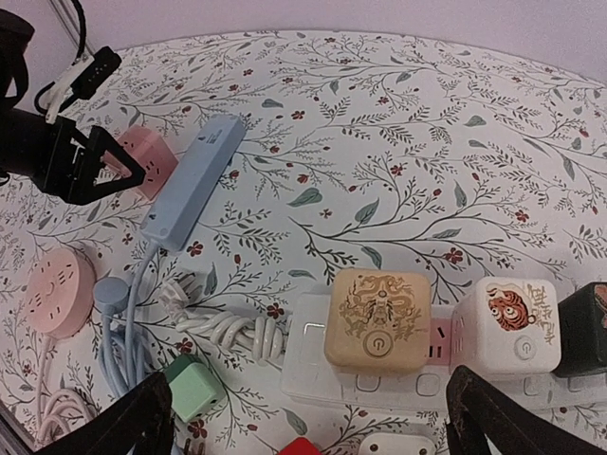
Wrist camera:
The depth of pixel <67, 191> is 22.4 cm.
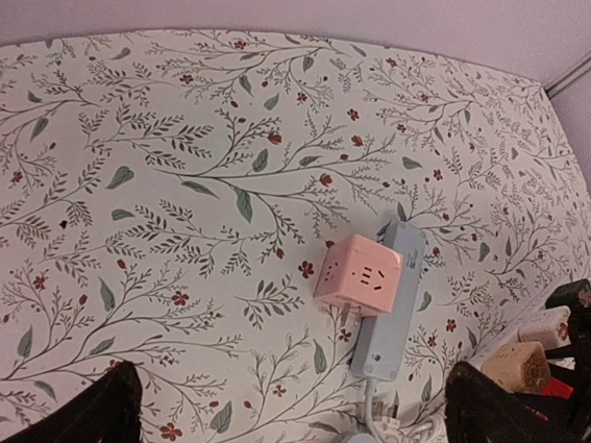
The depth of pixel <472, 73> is 57.6 cm.
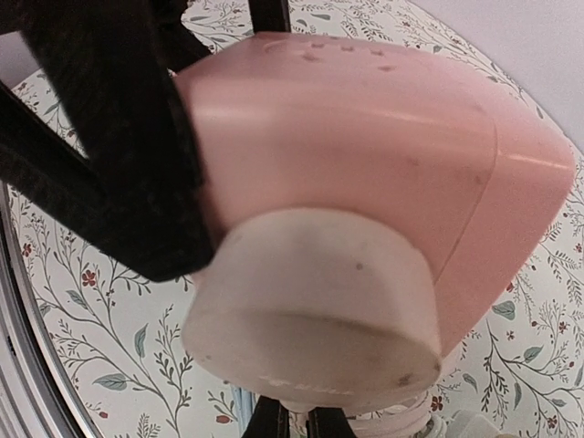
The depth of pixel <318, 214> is 3.8 cm.
